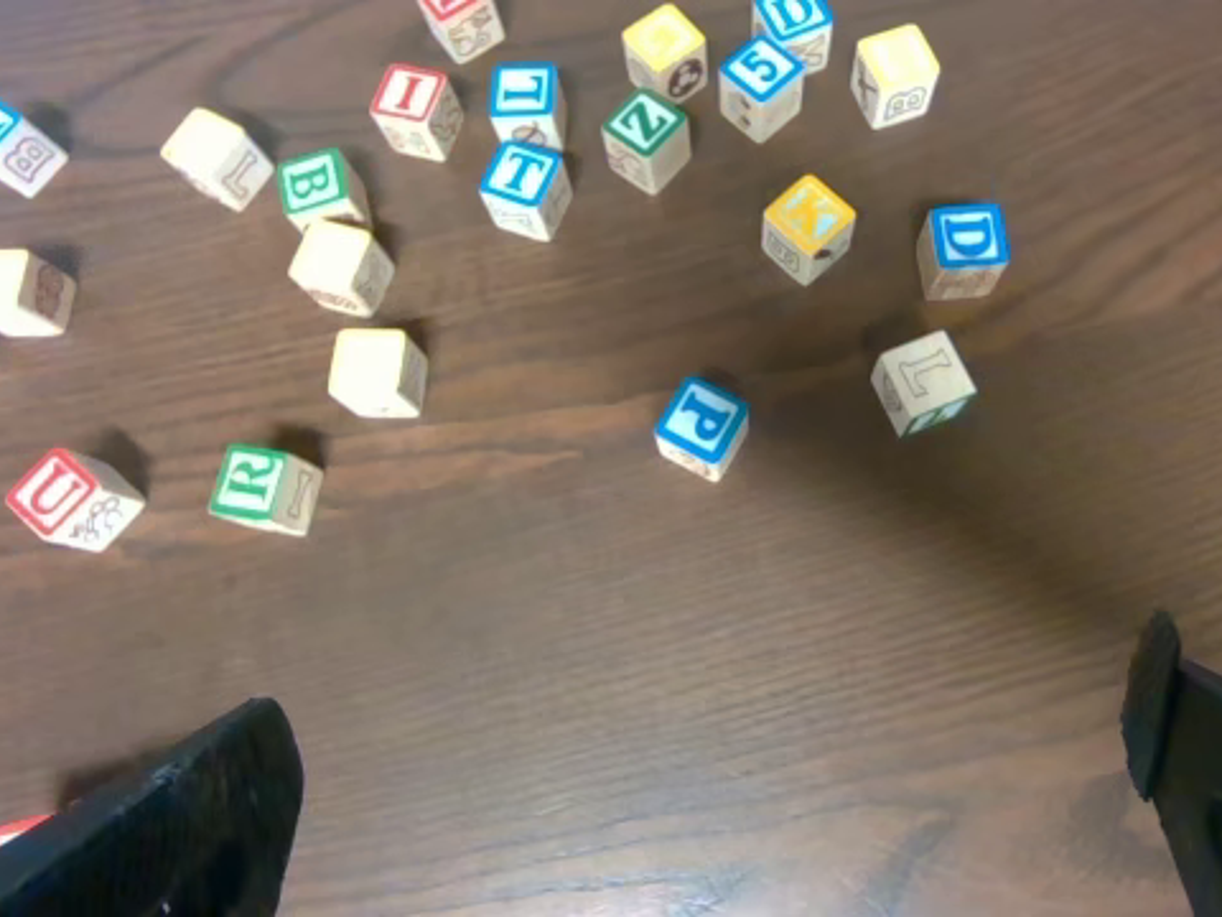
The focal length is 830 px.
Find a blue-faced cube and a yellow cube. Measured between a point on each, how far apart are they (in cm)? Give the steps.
Blue-faced cube: pixel (701, 429), depth ≈ 33.6 cm
Yellow cube: pixel (894, 72), depth ≈ 38.4 cm
Offset across the image ≈ 19.1 cm
Depth offset = 38.4 − 33.6 = 4.8 cm
Distance = √(offset across the image² + depth offset²) = √(19.1² + 4.8²) = 19.7 cm
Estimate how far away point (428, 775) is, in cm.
33.2
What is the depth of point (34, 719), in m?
0.345
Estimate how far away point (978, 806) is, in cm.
32.1
